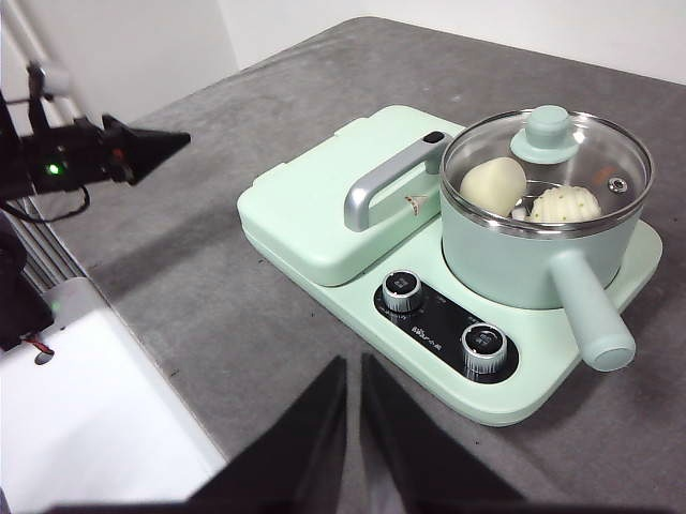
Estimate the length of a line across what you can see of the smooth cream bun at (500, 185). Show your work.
Physical size ~ 4.9 cm
Opposite edges: (471, 169), (521, 197)
Apparent size = sqrt((521 - 471)**2 + (197 - 169)**2) = 57 px
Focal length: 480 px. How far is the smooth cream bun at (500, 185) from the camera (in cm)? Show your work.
Distance from the camera = focal length * physical size / apparent size = 480 * 4.9 / 57 = 41.3 cm
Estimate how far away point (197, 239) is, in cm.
61.1
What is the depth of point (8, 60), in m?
1.268
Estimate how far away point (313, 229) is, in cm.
45.5
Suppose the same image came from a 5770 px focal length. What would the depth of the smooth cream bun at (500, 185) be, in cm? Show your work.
Distance from the camera = focal length * physical size / apparent size = 5770 * 4.9 / 57 = 496.0 cm
